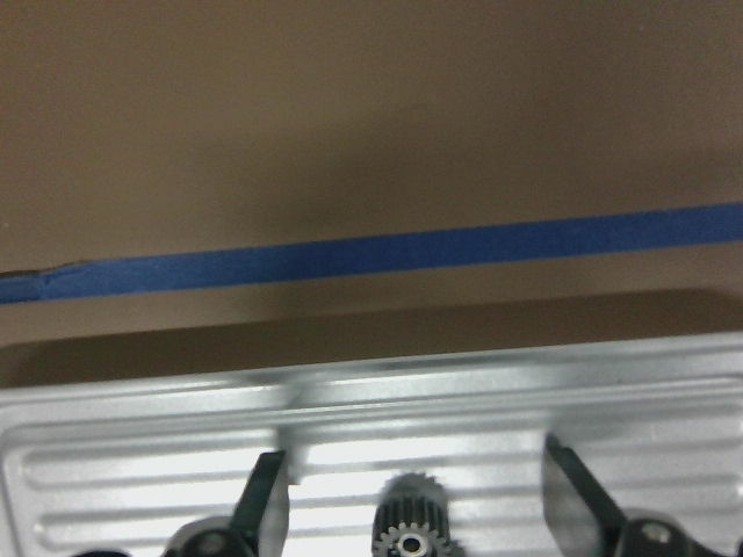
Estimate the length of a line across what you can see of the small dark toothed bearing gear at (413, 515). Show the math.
Physical size ≈ 2.0 cm
Opposite edges: (375, 515), (446, 515)
Apparent size = 446 − 375 = 71 px
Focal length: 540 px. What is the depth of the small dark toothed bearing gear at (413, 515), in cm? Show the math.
Depth = focal length × physical size ÷ apparent size = 540 × 2.0 ÷ 71 = 15.2 cm
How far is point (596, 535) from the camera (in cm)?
11.5
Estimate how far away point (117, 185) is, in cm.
14.7
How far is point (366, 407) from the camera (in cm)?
15.1
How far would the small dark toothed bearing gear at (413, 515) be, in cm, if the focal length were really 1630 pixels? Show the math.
Depth = focal length × physical size ÷ apparent size = 1630 × 2.0 ÷ 71 = 45.9 cm
